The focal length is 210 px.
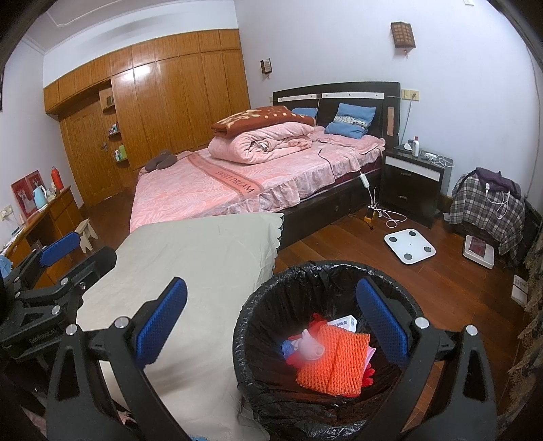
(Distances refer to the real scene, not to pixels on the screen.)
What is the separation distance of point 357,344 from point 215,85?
148.47 inches

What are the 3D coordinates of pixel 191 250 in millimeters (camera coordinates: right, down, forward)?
(-231, 79, 564)

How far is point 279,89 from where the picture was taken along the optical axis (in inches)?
99.34

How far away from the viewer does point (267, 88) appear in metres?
2.735

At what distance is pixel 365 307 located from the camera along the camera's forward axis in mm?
106

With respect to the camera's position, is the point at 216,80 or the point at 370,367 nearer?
the point at 370,367

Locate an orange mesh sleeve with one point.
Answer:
(334,363)

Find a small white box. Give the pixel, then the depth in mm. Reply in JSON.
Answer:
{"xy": [344, 322], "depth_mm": 418}

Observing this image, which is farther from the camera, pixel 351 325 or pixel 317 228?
pixel 317 228

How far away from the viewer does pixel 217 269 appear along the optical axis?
1.611ft

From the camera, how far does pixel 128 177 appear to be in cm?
287.5

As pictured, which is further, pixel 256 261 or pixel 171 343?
pixel 256 261

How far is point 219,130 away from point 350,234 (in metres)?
1.177

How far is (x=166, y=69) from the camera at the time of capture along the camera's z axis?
7.548ft

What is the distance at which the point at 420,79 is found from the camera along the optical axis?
1.020 meters

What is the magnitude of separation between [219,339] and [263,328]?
0.085 metres

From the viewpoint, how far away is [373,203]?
1.476 metres

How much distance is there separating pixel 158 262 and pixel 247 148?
982mm

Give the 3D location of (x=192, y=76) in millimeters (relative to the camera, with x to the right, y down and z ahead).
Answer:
(-1294, -2382, 2595)

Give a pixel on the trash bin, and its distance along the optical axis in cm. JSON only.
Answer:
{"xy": [272, 299], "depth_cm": 37.7}
